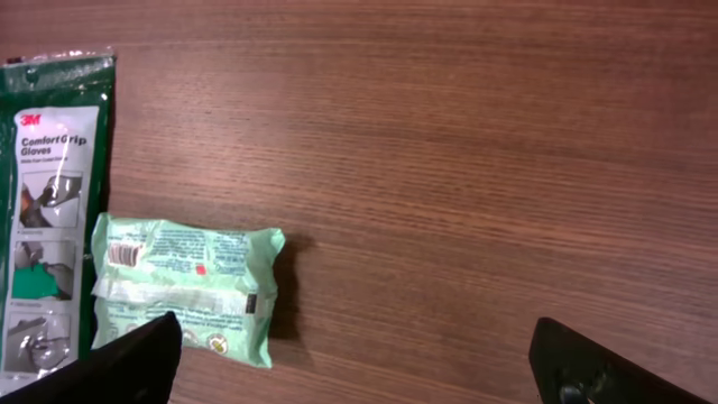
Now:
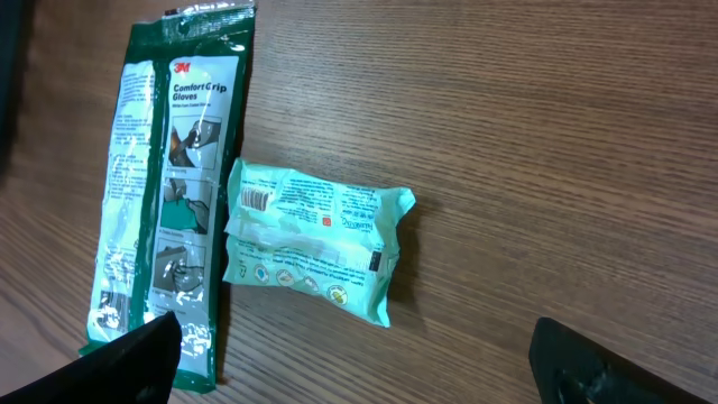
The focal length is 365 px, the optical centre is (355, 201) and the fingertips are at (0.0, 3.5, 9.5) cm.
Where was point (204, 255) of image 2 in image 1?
[69, 323]
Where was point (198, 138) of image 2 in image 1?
[54, 195]
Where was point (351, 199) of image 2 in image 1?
[223, 244]
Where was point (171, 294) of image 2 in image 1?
[28, 376]
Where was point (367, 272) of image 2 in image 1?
[244, 315]
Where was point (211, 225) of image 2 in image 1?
[77, 288]
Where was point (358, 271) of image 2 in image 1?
[235, 316]
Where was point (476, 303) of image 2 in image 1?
[354, 329]
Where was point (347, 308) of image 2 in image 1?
[228, 355]
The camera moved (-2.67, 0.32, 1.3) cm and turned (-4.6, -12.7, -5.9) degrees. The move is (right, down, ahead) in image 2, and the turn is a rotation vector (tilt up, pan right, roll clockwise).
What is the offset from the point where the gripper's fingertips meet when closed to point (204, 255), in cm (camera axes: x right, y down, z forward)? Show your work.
Match in image 1: (69, 323)
Lens distortion: small, but the point shifts too little to triangulate reliably
Depth by eye ≈ 26.4 cm
Right of the camera = (x - centre x) × depth / focal length = (204 - 355) × 26.4 / 365 = -10.9 cm
Down from the camera = (y - centre y) × depth / focal length = (255 - 201) × 26.4 / 365 = 3.9 cm
Offset = (right, down, depth) - fingertips = (-10.9, 3.9, 26.4) - (0.0, 3.5, 9.5) = (-10.9, 0.4, 16.9) cm
Is that point where the fingertips would close? no
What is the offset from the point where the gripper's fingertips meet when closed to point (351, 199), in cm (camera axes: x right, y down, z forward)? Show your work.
Match in image 1: (223, 244)
Lens distortion: small
Without the rotation = (223, 244) rotated by (4.6, 12.7, 5.9) degrees = (307, 204)
Parallax in x = 307 - 351 = -44 px
Pixels from centre = 307 - 355 = -48 px
Depth = (focal length × move right - pixels from centre × move ahead) / parallax = (365 × (-2.67) - (-48) × 1.3) / (-44) = (-974.55 - (-62.4)) / (-44) = -912.15 / (-44) = 20.7 cm
Right of the camera = (x - centre x) × depth / focal length = (351 - 355) × 20.7 / 365 = -0.2 cm
Down from the camera = (y - centre y) × depth / focal length = (199 - 201) × 20.7 / 365 = -0.1 cm
Offset = (right, down, depth) - fingertips = (-0.2, -0.1, 20.7) - (0.0, 3.5, 9.5) = (-0.2, -3.6, 11.2) cm
Is that point where the fingertips would close? no
